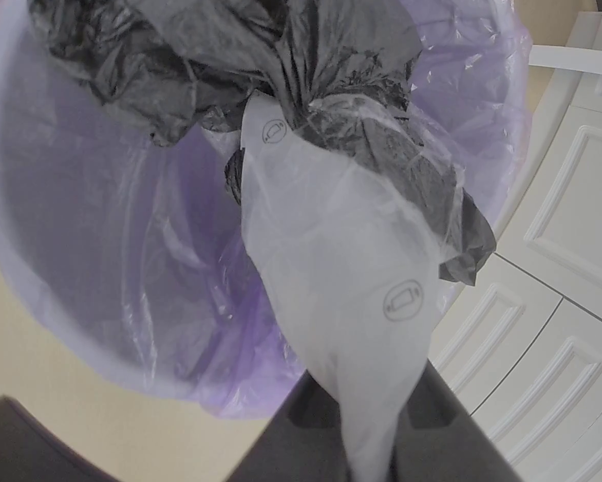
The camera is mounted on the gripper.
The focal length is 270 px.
Input: Roughly how far is point (560, 267) from point (524, 256) in the actual scene (inches)? Answer in a sentence.
Output: Between point (560, 267) and point (524, 256), the distance is 3.0 inches.
Input: What's the distance from my viewpoint to point (509, 411) (inches)? Answer in a sentence.
Output: The range from the camera to point (509, 411) is 14.3 inches.
Input: Compute the depth of point (445, 350) in camera coordinates. (in inches) Answer in a sentence.
Output: Point (445, 350) lies at roughly 20.1 inches from the camera.
Input: distance camera point (574, 245)
(in inches) Answer in a sentence.
Output: In this image, the depth of point (574, 245) is roughly 13.1 inches.
Input: does point (524, 256) sit further than 8 inches away from the lens
Write 1 for yes and 0 for no.
Output: 1
